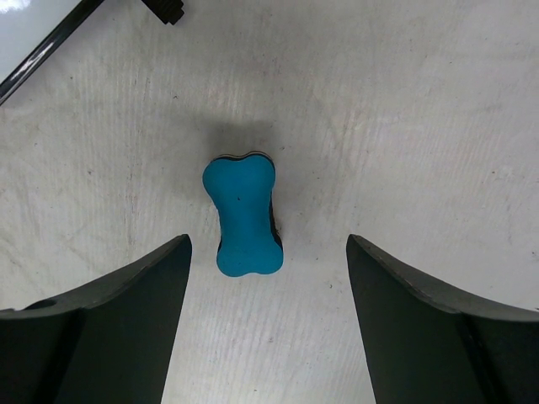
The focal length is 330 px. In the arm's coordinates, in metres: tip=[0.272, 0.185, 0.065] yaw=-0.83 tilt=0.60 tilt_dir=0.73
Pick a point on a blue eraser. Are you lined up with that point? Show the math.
Blue eraser: at (238, 183)
Going straight down, the gripper lands at: (268, 218)
Gap right in the picture ≈ -0.016 m
Gap up in the picture ≈ 0.021 m
Picture right, in the arm's axes = (cos(yaw), sin(yaw)) = (cos(-0.83), sin(-0.83)) = (0.675, -0.738)
Picture up, in the arm's axes = (-sin(yaw), cos(yaw)) = (0.738, 0.675)
Move = gap right · picture right + gap up · picture up = -0.016 · (0.675, -0.738) + 0.021 · (0.738, 0.675) = (0.005, 0.026) m
New position = tip + move = (0.272, 0.185) + (0.005, 0.026) = (0.277, 0.211) m
Distance to move = √(0.005² + 0.026²) = 0.026 m
Lined up (within 0.02 m)? 0.026 ≥ 0.02, so no
